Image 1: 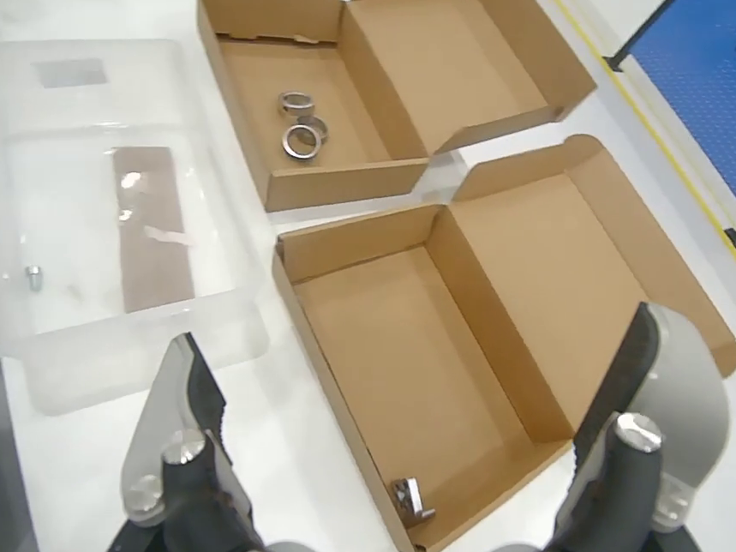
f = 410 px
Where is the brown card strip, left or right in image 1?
Left
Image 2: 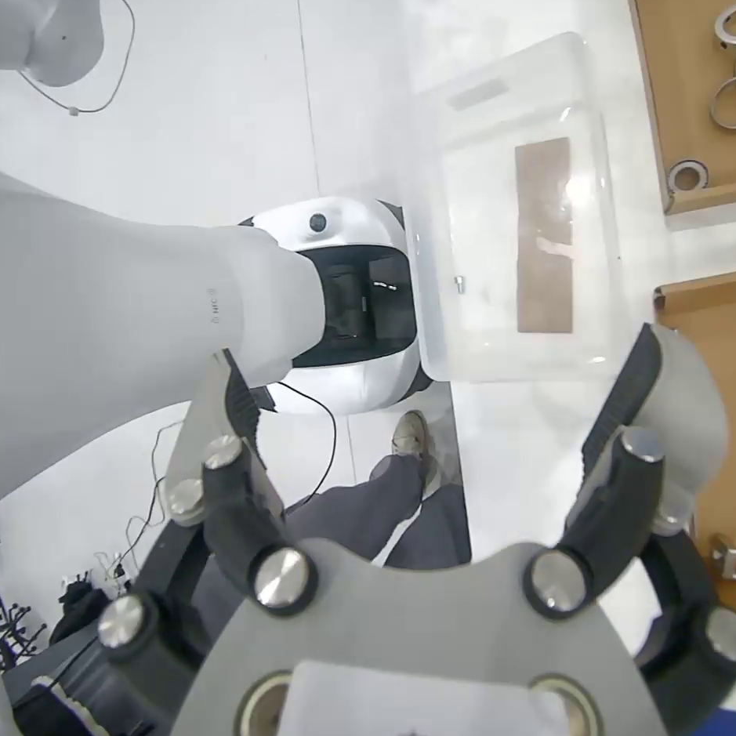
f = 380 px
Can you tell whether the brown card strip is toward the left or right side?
Right
